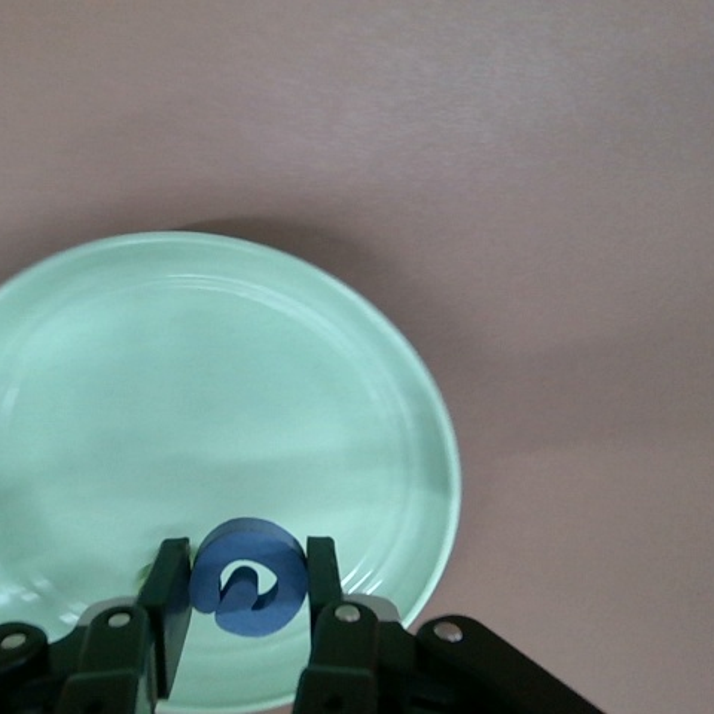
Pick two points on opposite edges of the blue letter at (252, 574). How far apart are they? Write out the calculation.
Physical size ~ 3.0 cm
Edges: (224, 630), (277, 525)
Size in the image = sqrt((277 - 224)**2 + (630 - 525)**2) = 118 px
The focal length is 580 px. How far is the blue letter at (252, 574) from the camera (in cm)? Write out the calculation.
Depth = focal length * physical size / size in the image = 580 * 3.0 / 118 = 14.7 cm
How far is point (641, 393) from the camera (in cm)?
22.0
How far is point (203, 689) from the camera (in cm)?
24.4
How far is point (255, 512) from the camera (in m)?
0.24
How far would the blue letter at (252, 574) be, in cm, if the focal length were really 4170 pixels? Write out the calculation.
Depth = focal length * physical size / size in the image = 4170 * 3.0 / 118 = 106.0 cm
